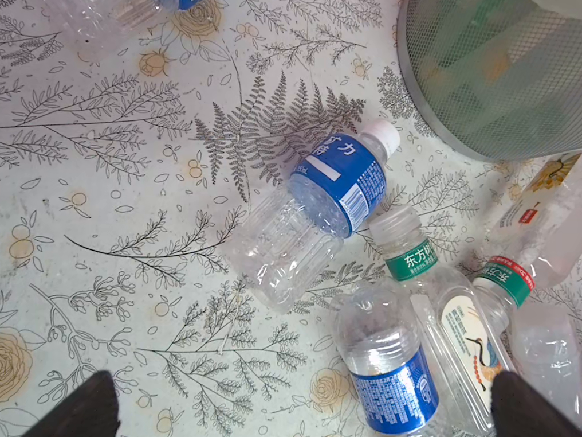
- Would a 5 inches advance of the gripper leave its fingertips short of the spot where they're even with the green-printed label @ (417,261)? Return JSON.
- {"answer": true}
- answer left or right: which way must the green-printed label move to be horizontally centred in the image? Return JSON.
- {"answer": "left"}
